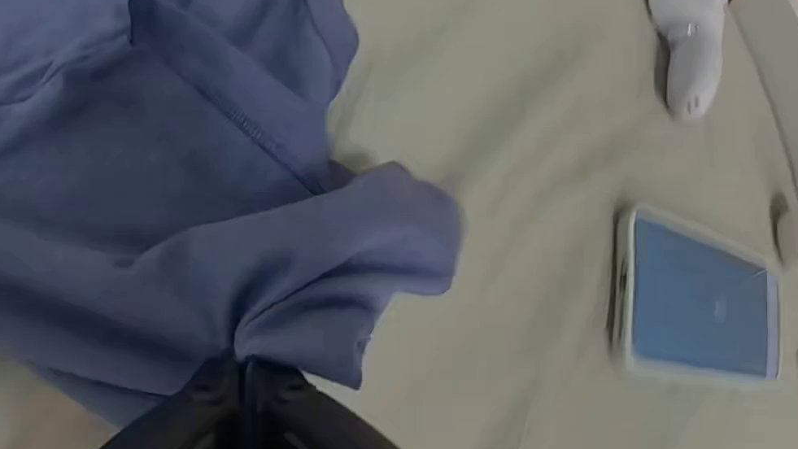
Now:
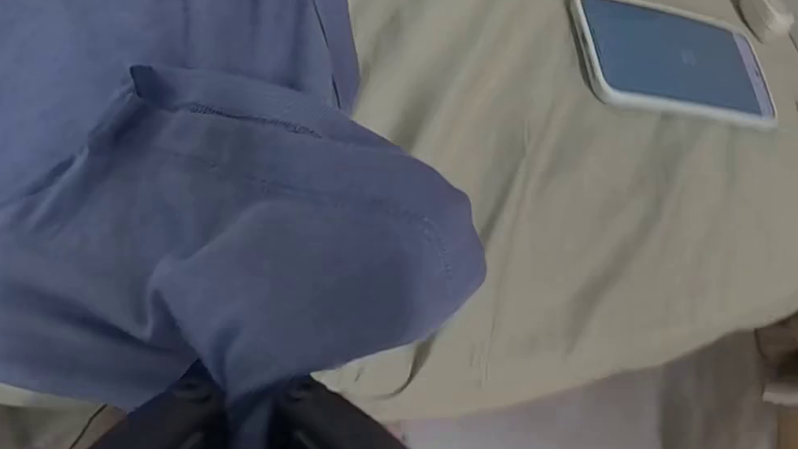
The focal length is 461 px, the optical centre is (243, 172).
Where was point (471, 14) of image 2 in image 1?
[502, 227]
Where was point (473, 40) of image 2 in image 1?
[495, 271]
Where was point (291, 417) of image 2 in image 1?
on the gripper
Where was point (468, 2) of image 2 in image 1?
[502, 207]
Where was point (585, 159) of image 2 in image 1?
out of view
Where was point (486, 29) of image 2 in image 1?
[515, 255]
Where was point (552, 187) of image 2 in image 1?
out of view
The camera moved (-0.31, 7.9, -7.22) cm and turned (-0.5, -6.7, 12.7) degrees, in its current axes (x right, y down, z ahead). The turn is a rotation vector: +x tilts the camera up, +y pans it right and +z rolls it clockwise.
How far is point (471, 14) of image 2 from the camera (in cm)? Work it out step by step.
In image 1: (502, 227)
Lens distortion: too large to triangulate
Depth ≈ 21.6 cm
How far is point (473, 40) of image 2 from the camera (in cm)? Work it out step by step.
In image 1: (495, 271)
Lens distortion: too large to triangulate
Depth ≈ 21.0 cm
